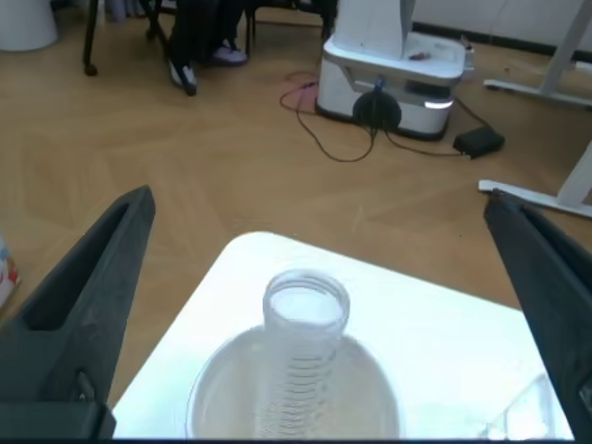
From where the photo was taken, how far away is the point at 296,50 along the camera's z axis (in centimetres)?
241.5

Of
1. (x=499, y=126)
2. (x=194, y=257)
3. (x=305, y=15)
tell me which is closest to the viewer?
(x=194, y=257)

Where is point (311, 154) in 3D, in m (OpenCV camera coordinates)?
(0.061, -0.266, 1.664)

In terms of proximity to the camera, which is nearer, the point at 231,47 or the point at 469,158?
the point at 469,158

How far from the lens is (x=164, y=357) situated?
0.830ft

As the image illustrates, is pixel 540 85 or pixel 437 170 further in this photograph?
pixel 540 85

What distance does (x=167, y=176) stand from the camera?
150.3 centimetres

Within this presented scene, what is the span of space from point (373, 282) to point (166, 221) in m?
1.134

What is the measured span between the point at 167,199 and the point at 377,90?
3.029 feet

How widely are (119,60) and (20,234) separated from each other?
50.41 inches

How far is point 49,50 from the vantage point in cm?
222.2

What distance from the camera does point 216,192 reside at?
1.459 meters

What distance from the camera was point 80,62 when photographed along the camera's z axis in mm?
2142

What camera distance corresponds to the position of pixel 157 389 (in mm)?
239

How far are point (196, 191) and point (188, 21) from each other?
75.4 cm

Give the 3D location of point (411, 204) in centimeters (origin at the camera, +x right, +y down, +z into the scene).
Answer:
(40.0, -6.2, 147.9)

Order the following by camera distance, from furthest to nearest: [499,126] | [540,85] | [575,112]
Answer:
[540,85] → [575,112] → [499,126]

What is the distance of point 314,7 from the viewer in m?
2.495

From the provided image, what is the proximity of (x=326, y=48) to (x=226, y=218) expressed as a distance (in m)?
0.854

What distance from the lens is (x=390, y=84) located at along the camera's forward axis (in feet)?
5.614

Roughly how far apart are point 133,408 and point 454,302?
21.8 cm

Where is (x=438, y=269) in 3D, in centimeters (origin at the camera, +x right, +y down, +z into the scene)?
(42.5, 14.2, 126.9)

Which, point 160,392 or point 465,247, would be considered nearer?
point 160,392
